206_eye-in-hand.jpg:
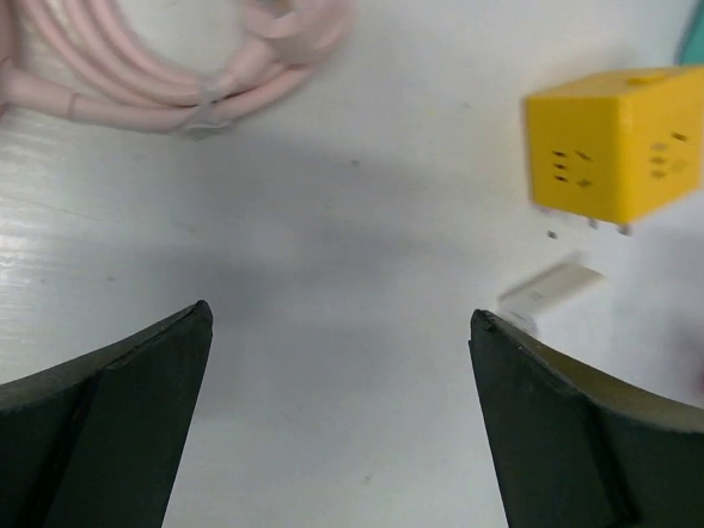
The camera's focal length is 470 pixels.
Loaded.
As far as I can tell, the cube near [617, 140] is 8 inches from the camera.
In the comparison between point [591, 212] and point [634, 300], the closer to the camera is point [591, 212].
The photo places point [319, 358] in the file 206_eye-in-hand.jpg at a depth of 9 inches.
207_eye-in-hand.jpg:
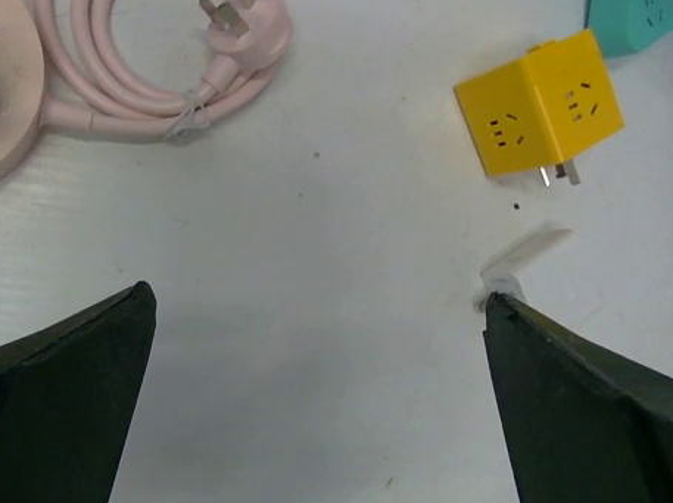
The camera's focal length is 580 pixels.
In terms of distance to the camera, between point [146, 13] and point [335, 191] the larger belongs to point [335, 191].
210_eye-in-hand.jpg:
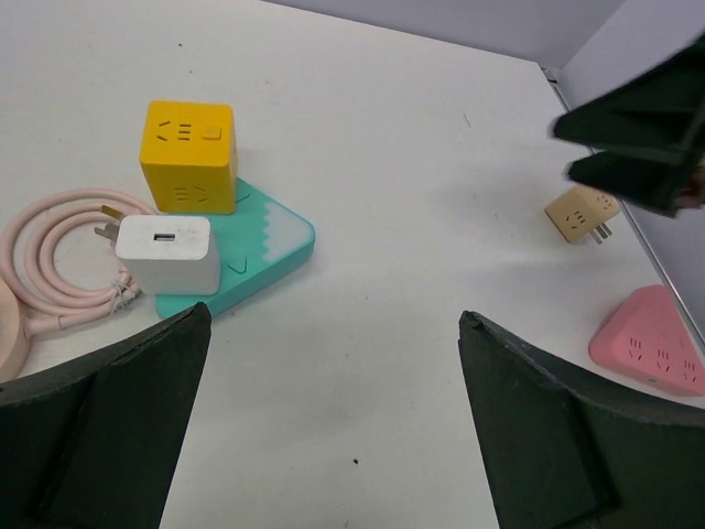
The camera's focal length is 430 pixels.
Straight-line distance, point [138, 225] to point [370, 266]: 9 inches.
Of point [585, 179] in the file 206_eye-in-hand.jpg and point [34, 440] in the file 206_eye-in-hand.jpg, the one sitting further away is point [585, 179] in the file 206_eye-in-hand.jpg.
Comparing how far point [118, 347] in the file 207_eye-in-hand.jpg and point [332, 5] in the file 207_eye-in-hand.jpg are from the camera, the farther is point [332, 5] in the file 207_eye-in-hand.jpg.
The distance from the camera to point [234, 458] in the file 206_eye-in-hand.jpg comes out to 9 inches.
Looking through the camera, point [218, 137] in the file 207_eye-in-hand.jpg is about 11 inches away.
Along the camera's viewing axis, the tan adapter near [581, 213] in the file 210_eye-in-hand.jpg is 21 inches out.
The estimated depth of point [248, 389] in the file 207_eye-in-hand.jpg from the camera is 11 inches.
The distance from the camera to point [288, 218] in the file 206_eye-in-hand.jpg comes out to 8 inches.
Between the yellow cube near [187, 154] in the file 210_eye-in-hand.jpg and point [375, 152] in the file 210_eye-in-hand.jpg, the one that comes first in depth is the yellow cube near [187, 154] in the file 210_eye-in-hand.jpg.
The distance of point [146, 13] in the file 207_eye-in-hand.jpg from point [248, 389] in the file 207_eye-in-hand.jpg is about 7 inches.
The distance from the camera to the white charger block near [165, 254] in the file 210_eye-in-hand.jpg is 10 inches.
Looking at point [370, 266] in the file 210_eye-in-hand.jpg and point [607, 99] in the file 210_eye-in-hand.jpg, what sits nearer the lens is point [607, 99] in the file 210_eye-in-hand.jpg.
